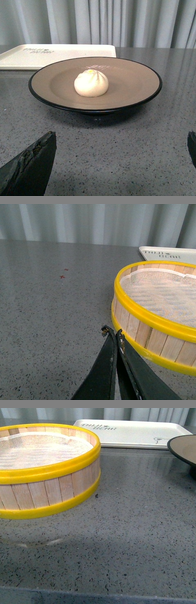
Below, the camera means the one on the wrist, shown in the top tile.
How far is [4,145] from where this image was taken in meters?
0.211

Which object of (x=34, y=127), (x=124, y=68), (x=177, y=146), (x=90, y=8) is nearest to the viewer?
(x=177, y=146)

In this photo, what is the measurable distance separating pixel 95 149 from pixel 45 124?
90 mm

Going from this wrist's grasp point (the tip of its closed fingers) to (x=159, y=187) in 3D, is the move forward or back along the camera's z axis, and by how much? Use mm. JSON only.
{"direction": "forward", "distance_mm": 56}

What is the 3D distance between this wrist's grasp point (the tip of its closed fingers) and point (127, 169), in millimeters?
95

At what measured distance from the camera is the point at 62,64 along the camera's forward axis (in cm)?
34.7

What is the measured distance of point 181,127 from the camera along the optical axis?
0.769ft

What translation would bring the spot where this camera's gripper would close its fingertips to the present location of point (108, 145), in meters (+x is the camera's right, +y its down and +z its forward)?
(0.001, 0.037, 0.106)

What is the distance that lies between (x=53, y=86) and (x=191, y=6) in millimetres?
591

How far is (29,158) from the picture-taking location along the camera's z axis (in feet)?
0.245

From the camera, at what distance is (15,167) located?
69 millimetres

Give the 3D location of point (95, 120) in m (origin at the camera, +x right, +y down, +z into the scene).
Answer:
(-0.003, 0.034, 0.252)

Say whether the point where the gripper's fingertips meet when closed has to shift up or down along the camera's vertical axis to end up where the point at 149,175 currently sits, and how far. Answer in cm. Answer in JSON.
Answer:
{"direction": "down", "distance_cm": 5.8}

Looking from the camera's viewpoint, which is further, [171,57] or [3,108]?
[171,57]

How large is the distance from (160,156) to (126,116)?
0.284ft

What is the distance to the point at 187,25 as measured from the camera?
0.612 meters

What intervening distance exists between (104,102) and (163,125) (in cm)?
9.7

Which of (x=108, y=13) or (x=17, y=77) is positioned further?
(x=108, y=13)

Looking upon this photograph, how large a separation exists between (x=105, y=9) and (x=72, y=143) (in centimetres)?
57.5

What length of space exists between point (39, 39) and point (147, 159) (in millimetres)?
711

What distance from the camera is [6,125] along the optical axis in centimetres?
24.8

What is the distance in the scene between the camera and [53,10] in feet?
2.092

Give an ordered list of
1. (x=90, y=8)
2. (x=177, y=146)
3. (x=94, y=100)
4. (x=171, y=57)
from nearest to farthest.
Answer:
(x=177, y=146), (x=94, y=100), (x=171, y=57), (x=90, y=8)

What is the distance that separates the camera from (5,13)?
0.703m

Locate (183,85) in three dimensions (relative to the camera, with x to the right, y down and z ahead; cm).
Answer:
(19.4, -2.8, 35.8)

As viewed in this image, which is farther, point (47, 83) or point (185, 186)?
point (47, 83)

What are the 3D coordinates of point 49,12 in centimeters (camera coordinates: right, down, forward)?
(-19.1, -33.7, 64.5)
